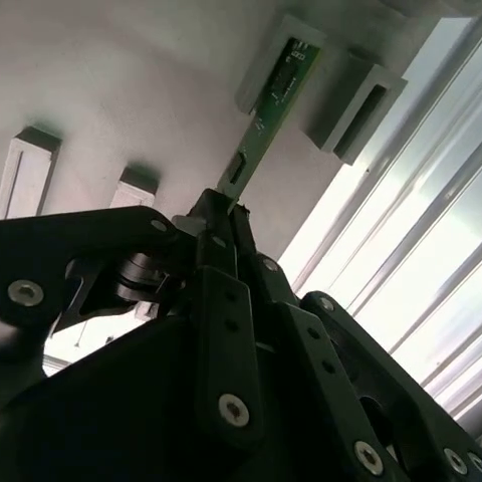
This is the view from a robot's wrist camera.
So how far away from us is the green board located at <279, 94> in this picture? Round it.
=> about 14cm
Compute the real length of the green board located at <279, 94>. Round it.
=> about 6cm
